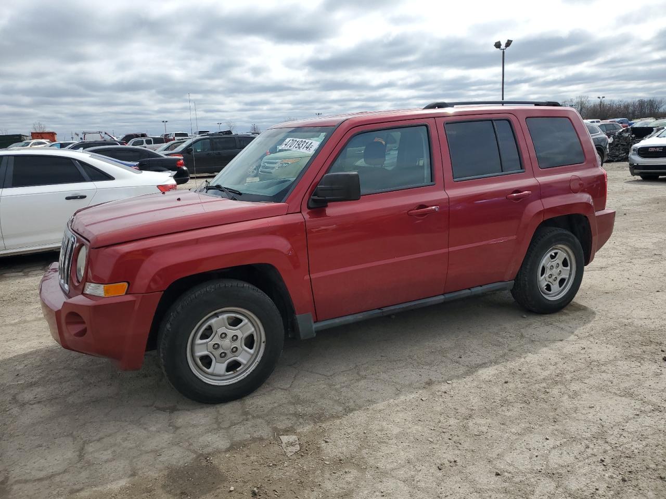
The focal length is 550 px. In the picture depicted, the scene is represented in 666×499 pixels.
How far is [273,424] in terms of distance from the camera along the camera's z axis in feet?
11.2

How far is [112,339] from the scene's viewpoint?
11.0 feet

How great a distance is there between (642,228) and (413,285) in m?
6.27

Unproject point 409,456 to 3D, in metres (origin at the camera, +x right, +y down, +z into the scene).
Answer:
(0.42, 1.14, 3.02)

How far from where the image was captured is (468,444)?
3.12 metres

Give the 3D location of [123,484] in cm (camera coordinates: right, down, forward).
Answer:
(-110, 123, 288)

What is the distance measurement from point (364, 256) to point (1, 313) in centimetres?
412

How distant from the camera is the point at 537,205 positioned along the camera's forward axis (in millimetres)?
4707

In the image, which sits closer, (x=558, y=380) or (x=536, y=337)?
(x=558, y=380)

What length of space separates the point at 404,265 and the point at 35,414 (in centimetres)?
274

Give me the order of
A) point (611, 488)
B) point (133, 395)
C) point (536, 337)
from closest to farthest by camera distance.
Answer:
1. point (611, 488)
2. point (133, 395)
3. point (536, 337)

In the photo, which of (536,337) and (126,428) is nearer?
(126,428)

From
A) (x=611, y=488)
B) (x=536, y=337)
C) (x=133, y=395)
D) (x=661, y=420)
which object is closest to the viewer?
(x=611, y=488)

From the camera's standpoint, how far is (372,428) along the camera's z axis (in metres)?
3.31

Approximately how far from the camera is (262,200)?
154 inches

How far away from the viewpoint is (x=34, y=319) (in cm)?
551

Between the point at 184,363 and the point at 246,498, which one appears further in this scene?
the point at 184,363

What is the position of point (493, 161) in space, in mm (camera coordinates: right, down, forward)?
(1347, -740, 4617)

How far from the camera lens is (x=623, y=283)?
19.6ft

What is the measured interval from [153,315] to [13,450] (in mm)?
1102

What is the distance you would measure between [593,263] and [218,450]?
216 inches

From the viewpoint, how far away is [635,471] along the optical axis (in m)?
2.82

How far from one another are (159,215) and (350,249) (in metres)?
1.32
